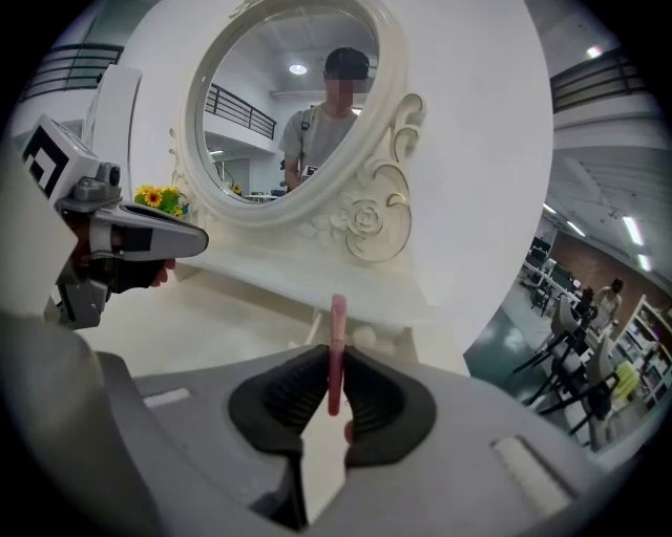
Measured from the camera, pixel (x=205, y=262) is 9.6 inches away.
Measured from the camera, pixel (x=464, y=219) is 9.2 inches away.
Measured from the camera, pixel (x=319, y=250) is 12.0 inches away.
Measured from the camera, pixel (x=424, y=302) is 9.0 inches away.
